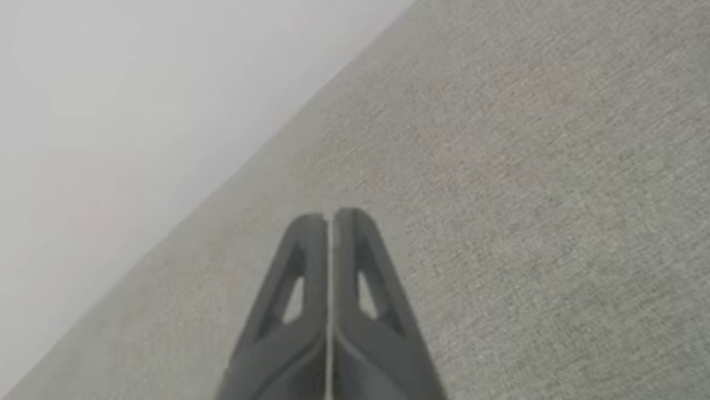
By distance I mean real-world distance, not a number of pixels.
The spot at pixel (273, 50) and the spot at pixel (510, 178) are 41 cm apart.
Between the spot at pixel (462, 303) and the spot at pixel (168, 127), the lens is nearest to the spot at pixel (462, 303).
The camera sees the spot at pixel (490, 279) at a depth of 24 cm.
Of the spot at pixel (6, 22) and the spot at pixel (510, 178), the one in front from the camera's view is the spot at pixel (510, 178).
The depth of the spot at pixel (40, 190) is 67 cm.
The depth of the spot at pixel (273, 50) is 62 cm.
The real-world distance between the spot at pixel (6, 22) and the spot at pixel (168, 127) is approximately 18 cm.
